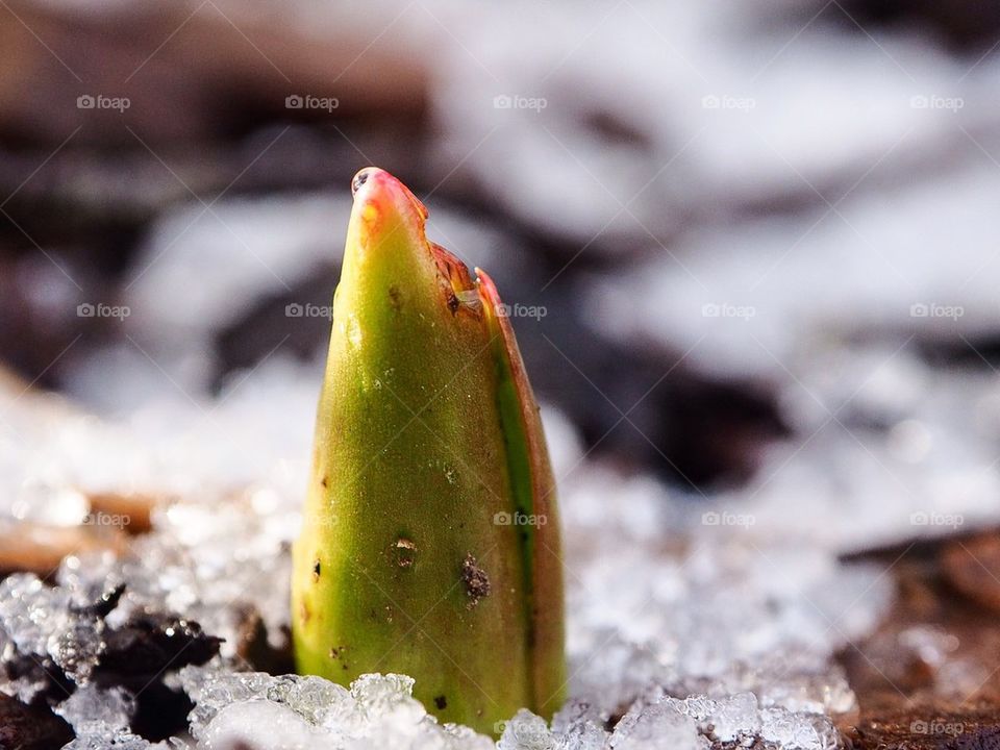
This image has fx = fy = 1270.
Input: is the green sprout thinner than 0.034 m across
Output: yep
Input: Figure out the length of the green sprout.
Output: 0.031 m
